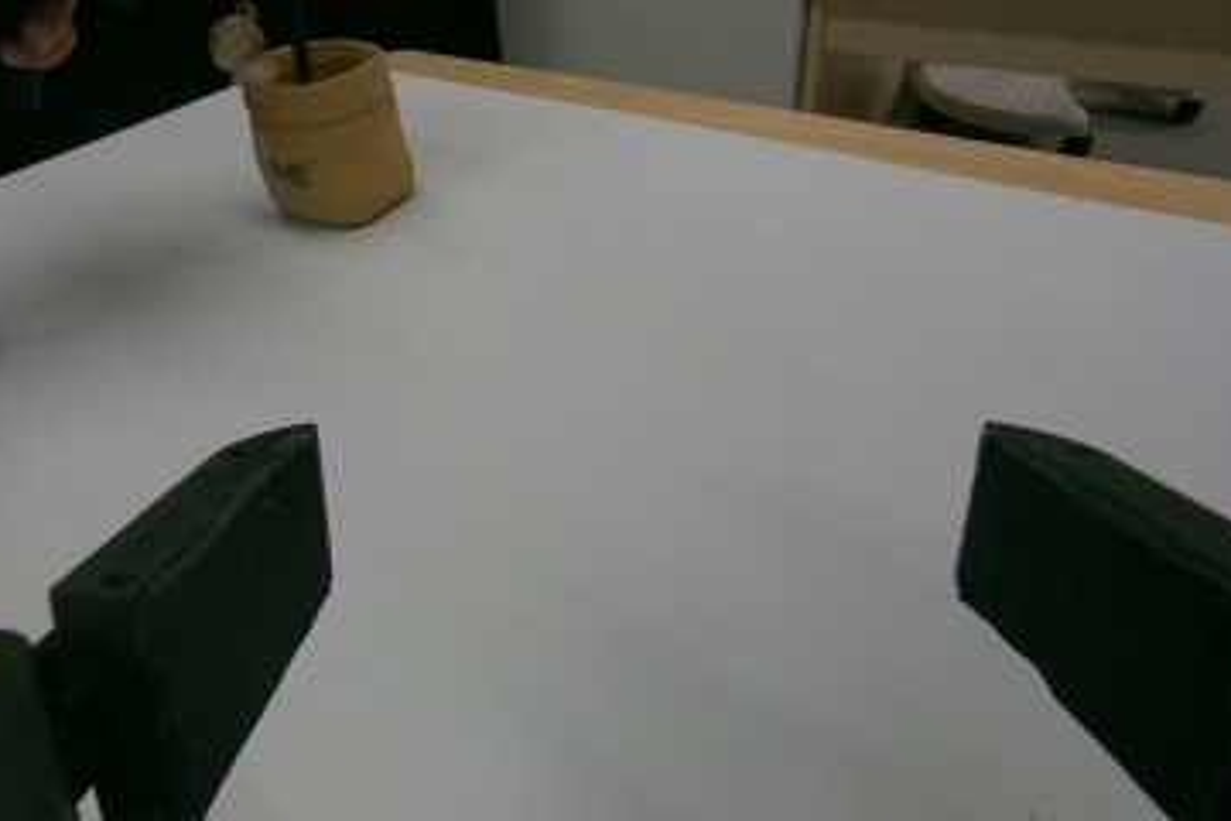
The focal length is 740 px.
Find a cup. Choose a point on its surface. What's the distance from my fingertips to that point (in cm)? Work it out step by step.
Where the fingertips would meet: pixel (634, 467), depth ≈ 11.2 cm
Cup: pixel (333, 155), depth ≈ 37.3 cm
Forward = object depth − fingertip depth = 37.3 − 11.2 = 26.1 cm
Right of the fingertips ≈ -13.1 cm
Down from the fingertips ≈ -13.8 cm
Total distance = √(forward² + right² + down²) = √(26.1² + (-13.1)² + (-13.8)²) = 32.3 cm
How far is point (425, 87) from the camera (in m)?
0.563
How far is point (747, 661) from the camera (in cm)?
19.4
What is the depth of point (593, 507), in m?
0.238
